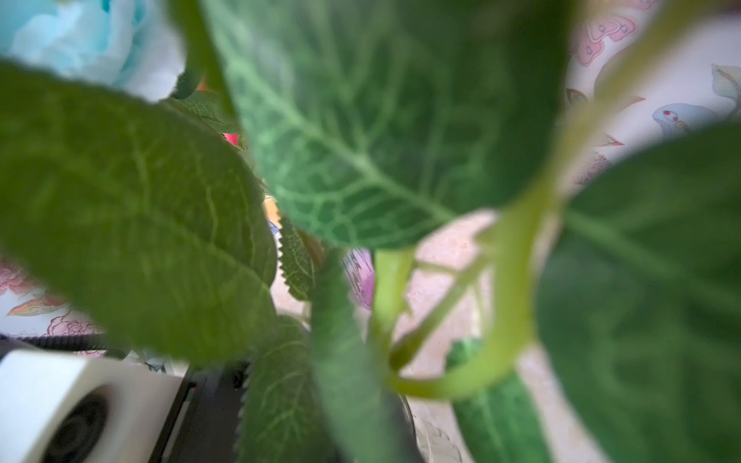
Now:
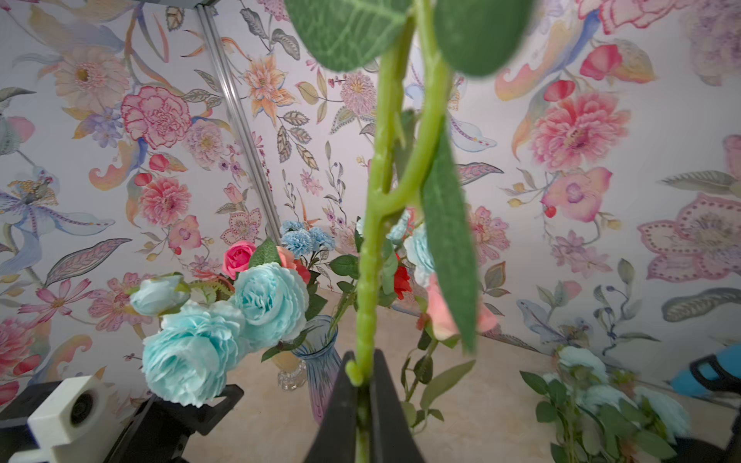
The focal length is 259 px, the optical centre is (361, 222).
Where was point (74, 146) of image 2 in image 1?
out of view
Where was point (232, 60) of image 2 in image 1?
out of view
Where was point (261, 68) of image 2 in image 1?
out of view
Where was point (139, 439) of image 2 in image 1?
moved
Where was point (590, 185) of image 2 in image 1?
out of view
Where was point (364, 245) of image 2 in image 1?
moved
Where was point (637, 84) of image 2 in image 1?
out of view
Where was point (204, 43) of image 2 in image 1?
out of view
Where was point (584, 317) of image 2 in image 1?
out of view
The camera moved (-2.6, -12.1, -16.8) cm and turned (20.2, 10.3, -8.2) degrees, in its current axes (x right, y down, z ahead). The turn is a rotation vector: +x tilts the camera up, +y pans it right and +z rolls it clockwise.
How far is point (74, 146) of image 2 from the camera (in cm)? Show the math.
In image 1: out of view, so can't triangulate
Depth ~ 59.4 cm
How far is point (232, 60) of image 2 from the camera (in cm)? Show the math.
In image 1: out of view, so can't triangulate
Depth ~ 82.3 cm
